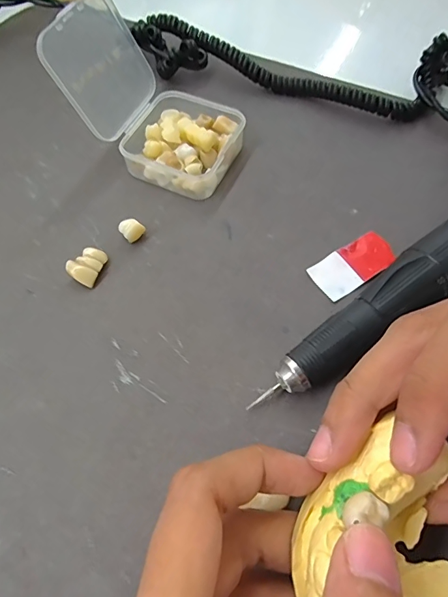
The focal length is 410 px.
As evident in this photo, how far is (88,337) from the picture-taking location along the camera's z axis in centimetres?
17.9

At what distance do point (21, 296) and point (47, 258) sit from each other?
0.076 feet

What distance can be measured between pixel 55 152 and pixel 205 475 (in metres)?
0.206

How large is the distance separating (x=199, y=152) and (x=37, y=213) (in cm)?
9.2

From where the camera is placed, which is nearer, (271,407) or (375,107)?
(271,407)

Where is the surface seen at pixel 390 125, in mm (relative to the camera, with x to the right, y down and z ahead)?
(98, -102, 246)

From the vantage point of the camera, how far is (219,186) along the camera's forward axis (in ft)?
0.739

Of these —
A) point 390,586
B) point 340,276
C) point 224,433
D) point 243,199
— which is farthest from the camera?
point 243,199

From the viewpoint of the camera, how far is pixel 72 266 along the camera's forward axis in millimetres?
191

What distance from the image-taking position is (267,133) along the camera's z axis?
0.243 meters

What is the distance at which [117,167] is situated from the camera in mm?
230

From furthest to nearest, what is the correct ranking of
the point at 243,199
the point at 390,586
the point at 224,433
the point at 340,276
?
the point at 243,199, the point at 340,276, the point at 224,433, the point at 390,586

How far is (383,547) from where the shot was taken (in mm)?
100

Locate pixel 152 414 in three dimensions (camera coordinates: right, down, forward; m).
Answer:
(-0.029, 0.047, 0.167)

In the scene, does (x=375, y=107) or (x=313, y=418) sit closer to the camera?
(x=313, y=418)

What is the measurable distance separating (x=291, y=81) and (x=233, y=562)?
250 millimetres

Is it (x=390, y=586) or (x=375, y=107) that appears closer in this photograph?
(x=390, y=586)

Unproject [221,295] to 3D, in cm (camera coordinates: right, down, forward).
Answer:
(-0.1, -0.1, 19.3)

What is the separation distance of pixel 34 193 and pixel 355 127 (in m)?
0.188

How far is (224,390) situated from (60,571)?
3.35 inches

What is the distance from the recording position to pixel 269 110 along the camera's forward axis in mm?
252

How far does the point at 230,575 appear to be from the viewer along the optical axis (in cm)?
11.5

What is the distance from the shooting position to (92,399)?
17.0 centimetres
